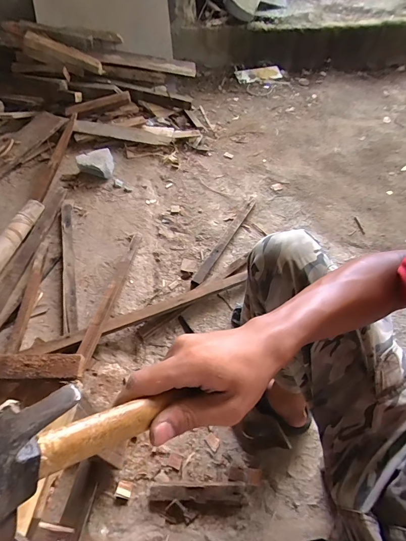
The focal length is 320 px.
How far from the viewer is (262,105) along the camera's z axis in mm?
1743

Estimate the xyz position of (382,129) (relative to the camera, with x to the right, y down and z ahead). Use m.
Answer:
(0.896, -0.702, 1.605)

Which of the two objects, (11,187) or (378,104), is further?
(378,104)

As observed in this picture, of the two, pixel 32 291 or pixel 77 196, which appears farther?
pixel 77 196

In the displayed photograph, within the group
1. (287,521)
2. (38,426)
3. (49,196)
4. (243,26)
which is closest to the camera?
(38,426)

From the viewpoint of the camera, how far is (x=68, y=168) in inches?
49.90

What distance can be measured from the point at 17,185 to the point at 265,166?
3.293 ft

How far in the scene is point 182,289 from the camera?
1.007m

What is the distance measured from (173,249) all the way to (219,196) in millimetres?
318

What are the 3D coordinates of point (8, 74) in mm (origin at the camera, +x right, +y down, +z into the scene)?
(-876, -883, 1447)

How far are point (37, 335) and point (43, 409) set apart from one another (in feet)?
2.700

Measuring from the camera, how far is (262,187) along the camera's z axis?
1.316m

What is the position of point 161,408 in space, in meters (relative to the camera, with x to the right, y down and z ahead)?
(-0.029, 0.096, 0.225)

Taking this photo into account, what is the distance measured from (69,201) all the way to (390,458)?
3.785ft

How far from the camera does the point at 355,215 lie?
3.985ft

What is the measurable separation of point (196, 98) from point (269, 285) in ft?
4.860

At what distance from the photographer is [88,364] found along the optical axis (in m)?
0.834

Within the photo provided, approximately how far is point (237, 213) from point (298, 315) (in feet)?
3.071

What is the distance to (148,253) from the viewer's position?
42.18 inches

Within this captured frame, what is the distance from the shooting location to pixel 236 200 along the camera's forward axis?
4.127 feet

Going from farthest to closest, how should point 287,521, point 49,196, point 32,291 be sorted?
point 49,196 > point 32,291 > point 287,521

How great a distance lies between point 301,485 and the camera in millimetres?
718

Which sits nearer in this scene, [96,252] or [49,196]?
[96,252]
